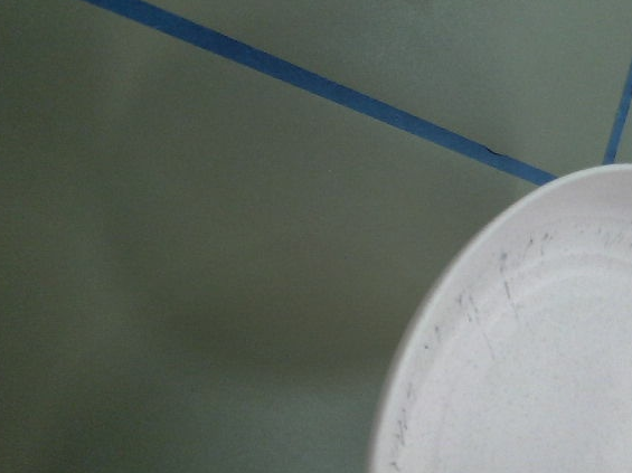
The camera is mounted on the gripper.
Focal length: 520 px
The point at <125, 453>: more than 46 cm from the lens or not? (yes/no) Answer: no
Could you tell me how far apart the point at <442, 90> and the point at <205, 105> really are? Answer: about 13.9 cm
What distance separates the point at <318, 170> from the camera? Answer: about 28.6 cm
